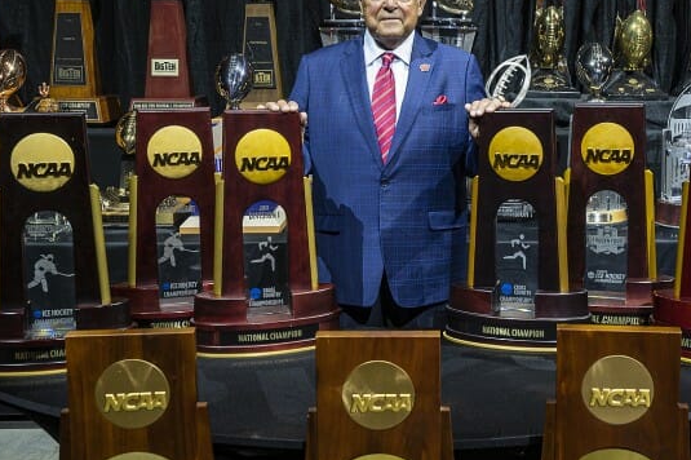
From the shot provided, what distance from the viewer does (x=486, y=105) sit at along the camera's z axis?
1.71 metres

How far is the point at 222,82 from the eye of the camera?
3.09 meters

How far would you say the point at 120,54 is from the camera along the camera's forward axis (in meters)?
4.22

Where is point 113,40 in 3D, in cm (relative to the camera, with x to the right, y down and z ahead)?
(-97, -80, 423)

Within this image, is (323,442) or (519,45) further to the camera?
(519,45)

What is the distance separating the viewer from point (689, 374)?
4.88 ft

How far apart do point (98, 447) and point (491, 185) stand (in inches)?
30.3

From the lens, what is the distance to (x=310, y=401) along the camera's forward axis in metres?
1.40

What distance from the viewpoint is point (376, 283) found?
195cm

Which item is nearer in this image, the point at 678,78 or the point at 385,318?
the point at 385,318

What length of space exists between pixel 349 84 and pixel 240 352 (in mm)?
672

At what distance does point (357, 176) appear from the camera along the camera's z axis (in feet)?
6.46

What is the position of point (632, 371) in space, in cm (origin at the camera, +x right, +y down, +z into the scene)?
(33, 16, 110)

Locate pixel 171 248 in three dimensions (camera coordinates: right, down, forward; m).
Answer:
(-0.33, 0.04, 1.93)

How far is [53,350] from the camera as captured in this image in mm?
1569

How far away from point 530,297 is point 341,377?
23.7 inches

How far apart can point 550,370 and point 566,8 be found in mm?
2897

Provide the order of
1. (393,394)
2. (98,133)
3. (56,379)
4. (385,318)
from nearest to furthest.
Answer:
(393,394) → (56,379) → (385,318) → (98,133)

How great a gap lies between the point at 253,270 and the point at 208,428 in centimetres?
54

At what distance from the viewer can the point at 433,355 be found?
1.12 meters

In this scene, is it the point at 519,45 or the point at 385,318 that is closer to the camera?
the point at 385,318

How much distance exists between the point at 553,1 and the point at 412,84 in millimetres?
2060

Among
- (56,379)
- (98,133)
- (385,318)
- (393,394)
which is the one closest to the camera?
(393,394)
